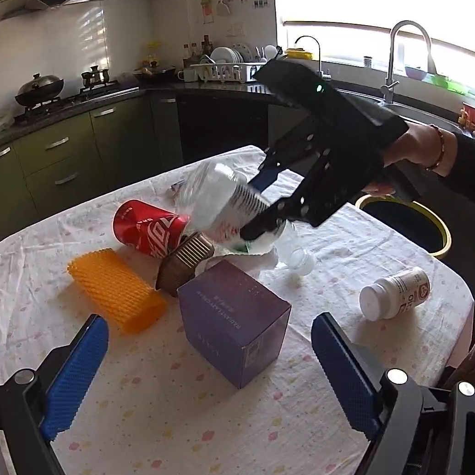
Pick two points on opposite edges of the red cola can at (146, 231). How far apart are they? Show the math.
Physical size ≈ 6.4 cm
Endpoints: (139, 251), (155, 206)
Size in the image = √((155 − 139)² + (251 − 206)²) = 48 px
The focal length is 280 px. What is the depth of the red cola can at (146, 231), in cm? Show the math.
Distance = focal length × physical size / size in the image = 280 × 6.4 / 48 = 37.3 cm
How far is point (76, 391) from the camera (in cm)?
8.4
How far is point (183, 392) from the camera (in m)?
0.23
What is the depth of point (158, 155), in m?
1.78
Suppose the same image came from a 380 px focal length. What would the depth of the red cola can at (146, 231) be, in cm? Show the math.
Distance = focal length × physical size / size in the image = 380 × 6.4 / 48 = 50.7 cm
